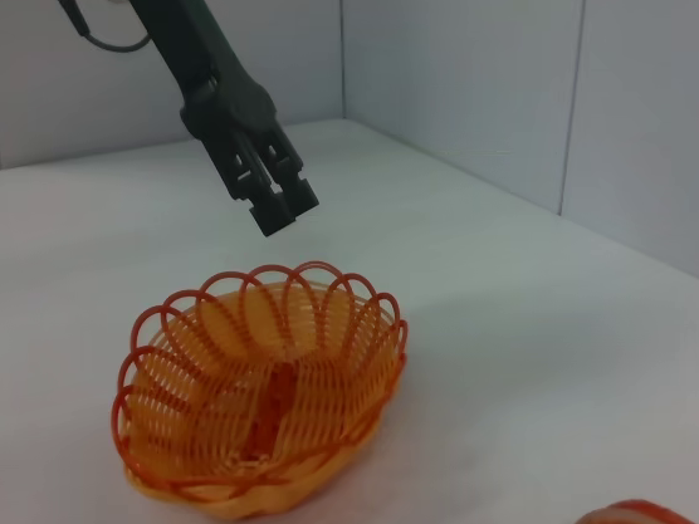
Give a pixel on the basket, and its distance along the optical axis in centimetres. Answer: (x=259, y=387), 39.9 centimetres
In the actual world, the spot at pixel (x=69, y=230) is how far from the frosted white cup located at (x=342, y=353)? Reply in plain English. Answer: I can't find the frosted white cup in this picture.
